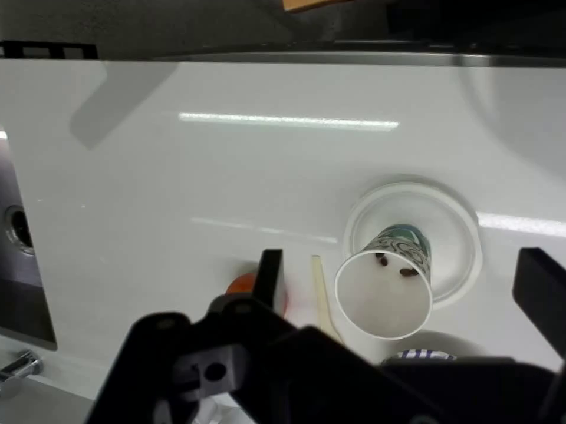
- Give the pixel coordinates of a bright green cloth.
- not in view
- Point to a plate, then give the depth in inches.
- (x=466, y=236), 17 inches
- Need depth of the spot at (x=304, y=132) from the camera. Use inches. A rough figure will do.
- roughly 19 inches
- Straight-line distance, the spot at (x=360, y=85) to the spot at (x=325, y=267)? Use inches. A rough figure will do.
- roughly 8 inches
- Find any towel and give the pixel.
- towel not visible
